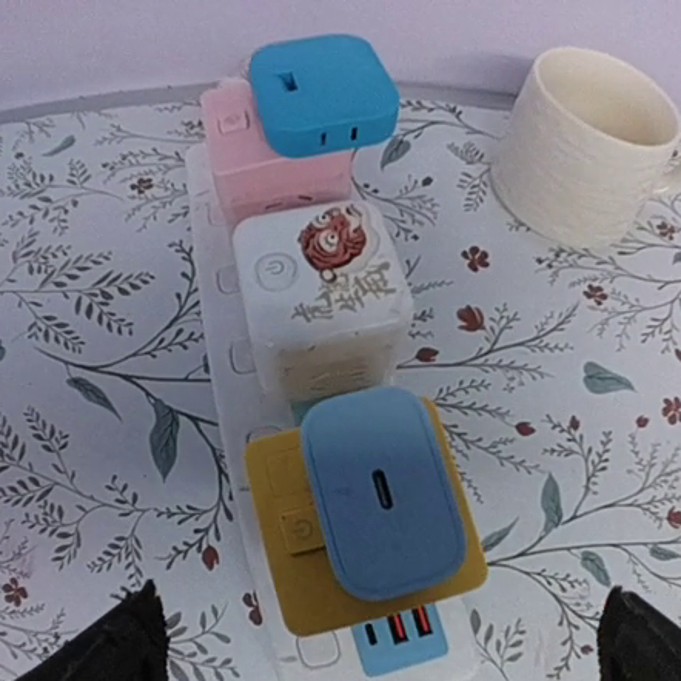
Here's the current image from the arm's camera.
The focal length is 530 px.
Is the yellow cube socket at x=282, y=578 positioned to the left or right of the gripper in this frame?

left

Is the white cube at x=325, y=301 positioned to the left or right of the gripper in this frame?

left

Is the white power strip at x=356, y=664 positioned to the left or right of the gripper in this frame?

left

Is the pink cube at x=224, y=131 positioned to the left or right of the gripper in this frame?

left

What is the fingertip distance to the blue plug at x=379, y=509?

around 2.4 cm

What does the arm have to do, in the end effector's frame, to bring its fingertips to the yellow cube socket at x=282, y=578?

2.8 cm to the left / 2.5 cm down / 3.4 cm forward

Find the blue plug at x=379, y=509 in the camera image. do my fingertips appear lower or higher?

lower

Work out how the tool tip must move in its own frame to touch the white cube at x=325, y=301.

1.9 cm to the left / 3.2 cm up / 10.0 cm forward

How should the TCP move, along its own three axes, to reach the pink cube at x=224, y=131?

6.7 cm to the left / 8.9 cm up / 16.0 cm forward

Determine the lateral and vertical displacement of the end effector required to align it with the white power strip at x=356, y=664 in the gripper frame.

1.0 cm to the left / 9.3 cm down

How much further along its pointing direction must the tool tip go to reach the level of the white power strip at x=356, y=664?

around 4.8 cm

